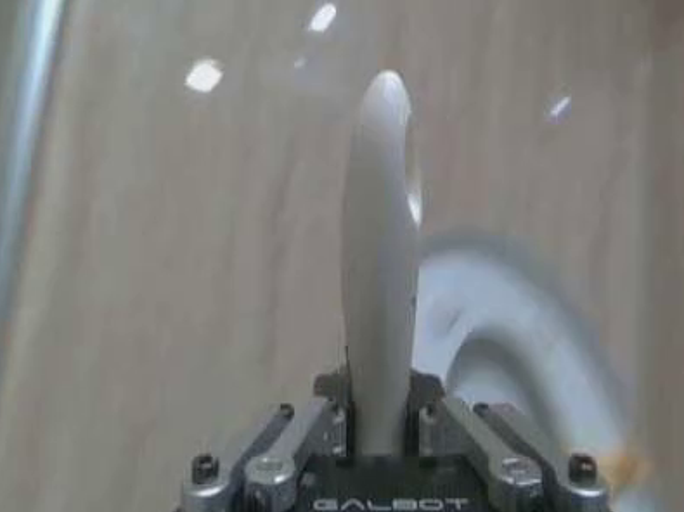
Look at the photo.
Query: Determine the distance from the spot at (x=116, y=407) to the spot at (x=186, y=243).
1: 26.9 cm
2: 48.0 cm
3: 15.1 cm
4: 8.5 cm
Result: 3: 15.1 cm
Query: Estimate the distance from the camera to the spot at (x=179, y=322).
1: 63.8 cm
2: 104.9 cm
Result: 1: 63.8 cm
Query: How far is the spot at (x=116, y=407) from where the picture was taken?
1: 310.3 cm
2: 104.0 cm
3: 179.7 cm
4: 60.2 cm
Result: 4: 60.2 cm
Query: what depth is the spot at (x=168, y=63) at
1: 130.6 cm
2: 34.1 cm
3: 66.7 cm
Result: 3: 66.7 cm
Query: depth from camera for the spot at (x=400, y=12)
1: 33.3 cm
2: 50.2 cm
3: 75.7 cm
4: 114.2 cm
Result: 3: 75.7 cm
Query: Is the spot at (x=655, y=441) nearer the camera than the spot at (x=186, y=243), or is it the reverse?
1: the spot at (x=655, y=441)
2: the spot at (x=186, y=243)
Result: 2: the spot at (x=186, y=243)
